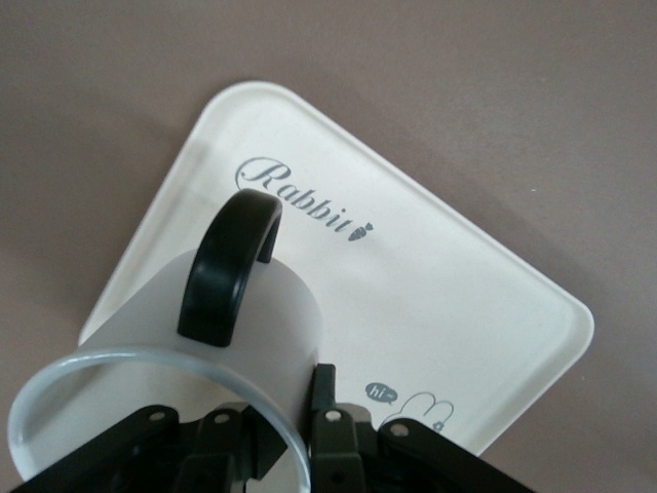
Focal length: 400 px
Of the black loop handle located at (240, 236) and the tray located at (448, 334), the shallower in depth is the black loop handle.
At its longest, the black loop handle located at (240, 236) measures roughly 2.0 inches.
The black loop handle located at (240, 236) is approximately 0.6 inches in width.
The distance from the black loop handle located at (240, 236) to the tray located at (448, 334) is 8.2 inches.
